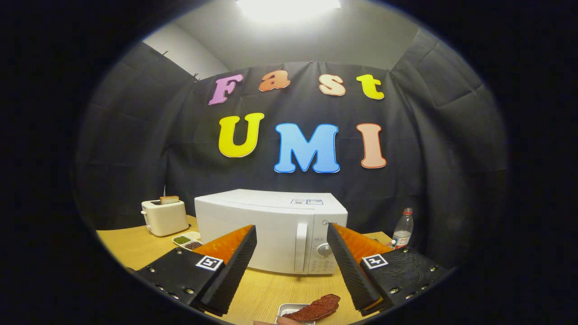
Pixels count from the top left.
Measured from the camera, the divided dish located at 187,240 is thirty-nine centimetres away.
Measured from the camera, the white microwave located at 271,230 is twenty-nine centimetres away.
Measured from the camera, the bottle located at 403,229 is twenty-nine centimetres away.
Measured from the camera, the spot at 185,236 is forty-two centimetres away.
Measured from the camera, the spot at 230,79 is ninety centimetres away.
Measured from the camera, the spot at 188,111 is eighty-six centimetres away.
